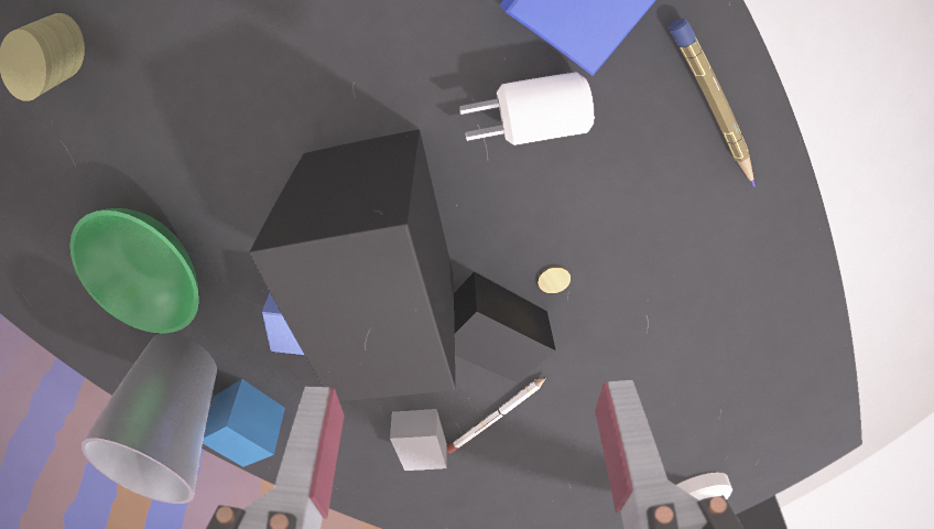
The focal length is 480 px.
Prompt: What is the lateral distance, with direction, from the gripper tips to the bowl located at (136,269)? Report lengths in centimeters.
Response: 20.9 centimeters left

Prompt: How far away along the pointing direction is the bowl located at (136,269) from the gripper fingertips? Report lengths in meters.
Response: 0.118 meters

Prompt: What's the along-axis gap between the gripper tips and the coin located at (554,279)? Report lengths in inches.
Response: 4.9 inches

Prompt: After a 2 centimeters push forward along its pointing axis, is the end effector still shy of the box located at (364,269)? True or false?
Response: true

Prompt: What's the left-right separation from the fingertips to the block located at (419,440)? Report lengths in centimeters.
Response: 3.5 centimeters left

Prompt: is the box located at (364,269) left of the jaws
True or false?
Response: true

